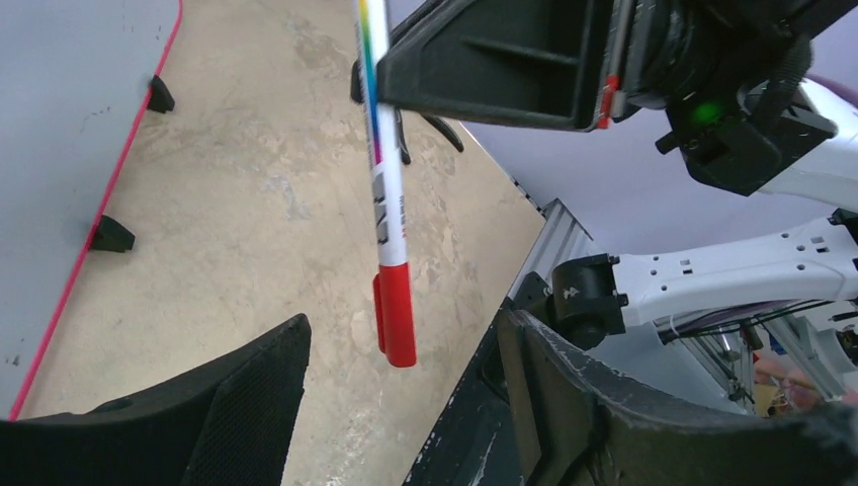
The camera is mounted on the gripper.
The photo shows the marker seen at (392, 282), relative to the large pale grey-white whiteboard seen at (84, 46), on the right.
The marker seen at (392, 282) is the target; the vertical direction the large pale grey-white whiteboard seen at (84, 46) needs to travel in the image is down.
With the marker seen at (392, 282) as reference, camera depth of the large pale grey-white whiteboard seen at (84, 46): farther.
